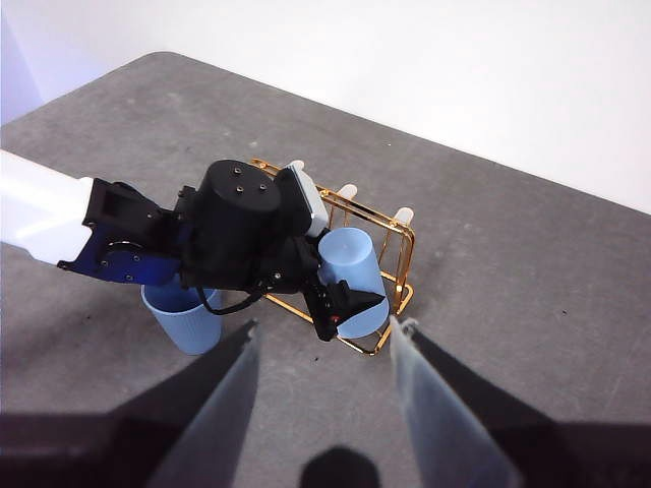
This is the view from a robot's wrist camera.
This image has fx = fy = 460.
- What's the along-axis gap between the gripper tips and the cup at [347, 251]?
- 234 millimetres.
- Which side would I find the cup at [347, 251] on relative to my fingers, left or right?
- Right.
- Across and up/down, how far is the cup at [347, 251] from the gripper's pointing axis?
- 12 millimetres to the right; 71 millimetres down.
